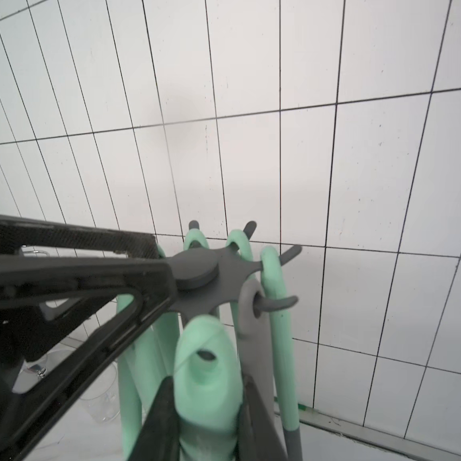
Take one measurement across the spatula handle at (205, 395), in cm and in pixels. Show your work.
True size ≈ 2.0 cm
Edges: (173, 395), (243, 395)
Size in the image = 243 - 173 = 70 px
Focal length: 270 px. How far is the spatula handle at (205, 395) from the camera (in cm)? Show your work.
Distance from the camera = focal length · true size / size in the image = 270 · 2.0 / 70 = 7.7 cm
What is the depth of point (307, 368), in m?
0.448
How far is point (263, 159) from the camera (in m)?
0.334
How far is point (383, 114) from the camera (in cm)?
26.8
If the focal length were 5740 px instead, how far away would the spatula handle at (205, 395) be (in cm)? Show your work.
Distance from the camera = focal length · true size / size in the image = 5740 · 2.0 / 70 = 164.0 cm
